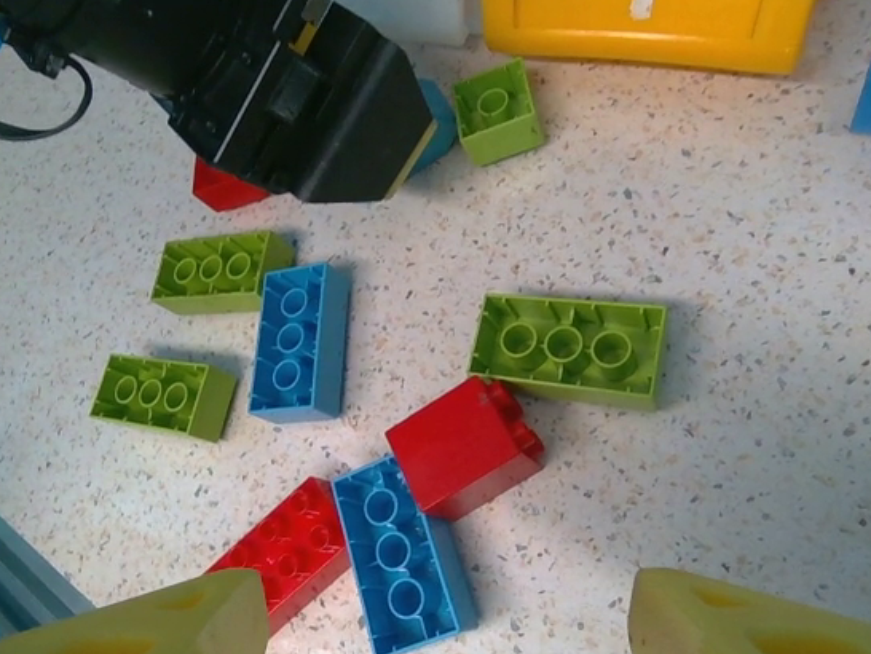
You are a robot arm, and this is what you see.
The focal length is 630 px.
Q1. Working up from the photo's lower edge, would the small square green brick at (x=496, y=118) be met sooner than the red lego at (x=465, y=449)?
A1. no

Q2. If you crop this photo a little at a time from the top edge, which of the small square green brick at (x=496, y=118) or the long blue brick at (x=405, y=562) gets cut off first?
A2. the small square green brick

